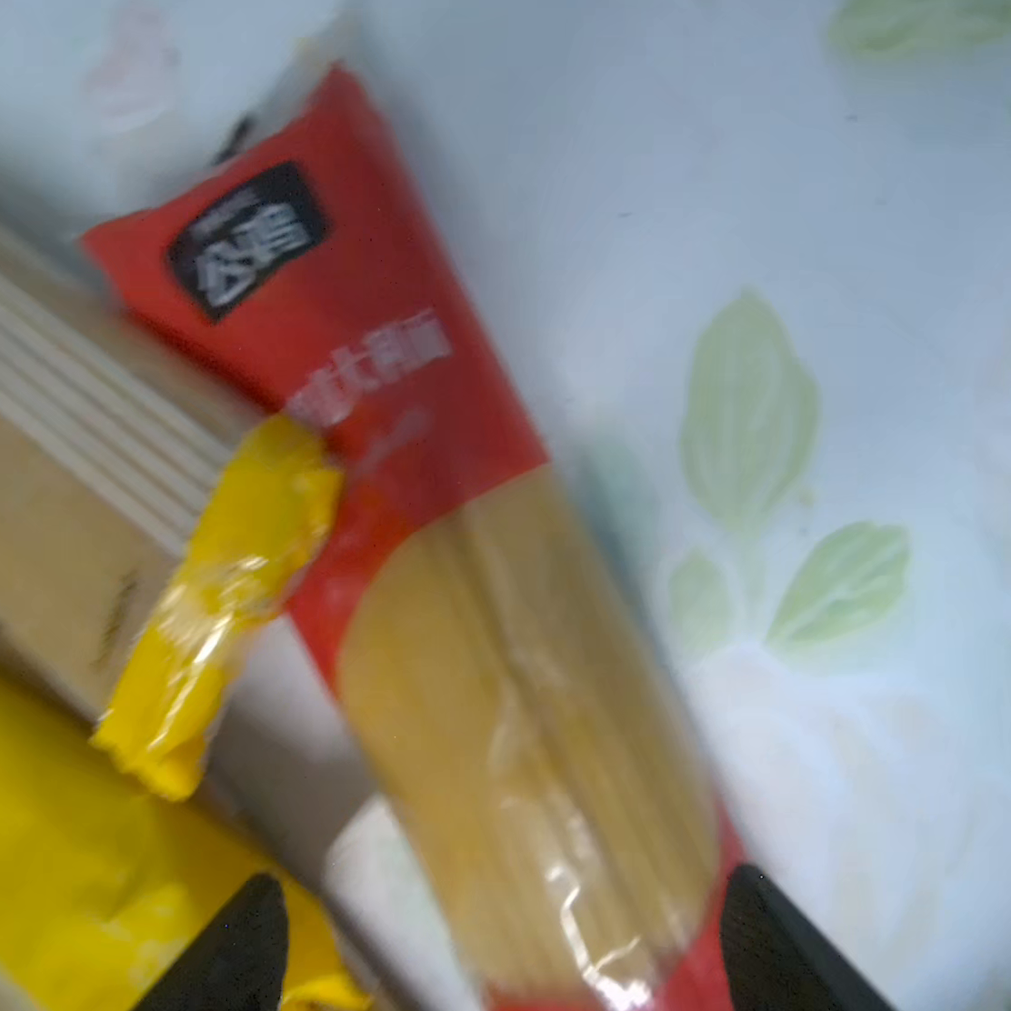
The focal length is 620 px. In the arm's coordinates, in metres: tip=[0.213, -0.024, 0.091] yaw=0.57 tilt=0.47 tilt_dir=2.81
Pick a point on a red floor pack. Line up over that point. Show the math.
Red floor pack: at (505, 641)
Going straight down, the gripper lands at: (546, 773)
Gap right in the picture ≈ -0.010 m
Gap up in the picture ≈ 0.027 m
Picture right, in the arm's axes = (cos(yaw), sin(yaw)) = (cos(0.57), sin(0.57)) = (0.842, 0.540)
Picture up, in the arm's axes = (-sin(yaw), cos(yaw)) = (-0.540, 0.842)
Move = gap right × picture right + gap up × picture up = -0.010 × (0.842, 0.540) + 0.027 × (-0.540, 0.842) = (-0.023, 0.017) m
New position = tip + move = (0.213, -0.024) + (-0.023, 0.017) = (0.190, -0.007) m
Length of the move = √((-0.023)² + 0.017²) = 0.029 m
Lined up to begin with (within 0.02 m)? 0.029 ≥ 0.02, so no
